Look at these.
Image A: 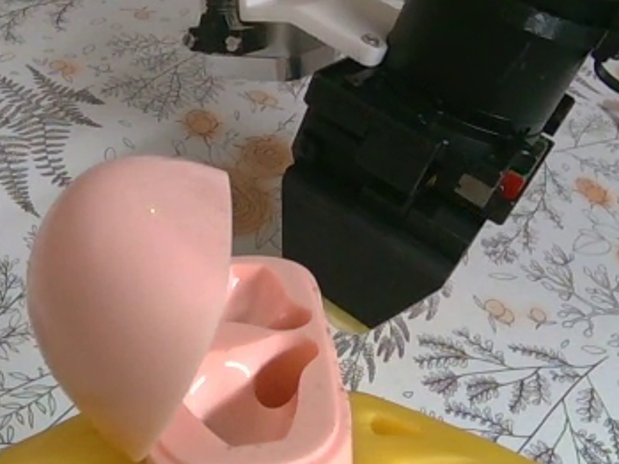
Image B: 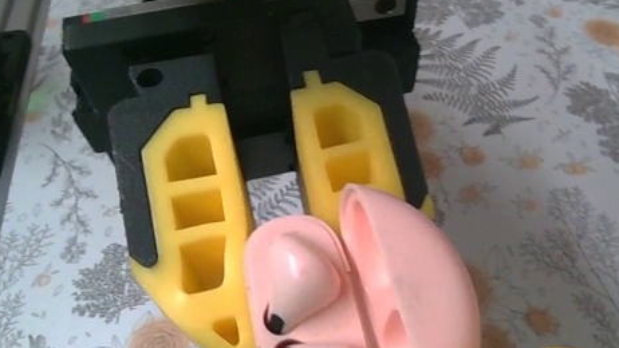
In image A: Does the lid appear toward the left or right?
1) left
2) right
1
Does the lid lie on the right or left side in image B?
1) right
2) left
1
